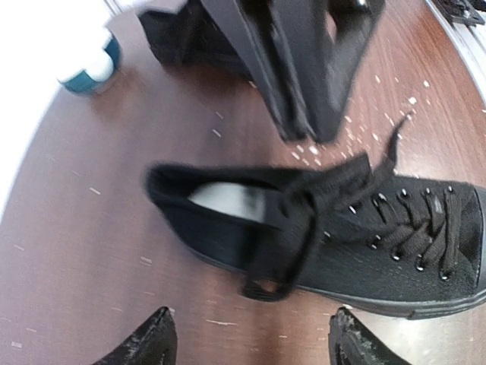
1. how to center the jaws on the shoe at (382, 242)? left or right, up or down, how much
It needs 6.9 centimetres to the right and 1.1 centimetres up.
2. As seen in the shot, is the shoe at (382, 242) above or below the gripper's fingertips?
The shoe at (382, 242) appears above the gripper's fingertips in the shot.
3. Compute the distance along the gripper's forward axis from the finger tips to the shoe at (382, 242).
Close to 3.7 centimetres.
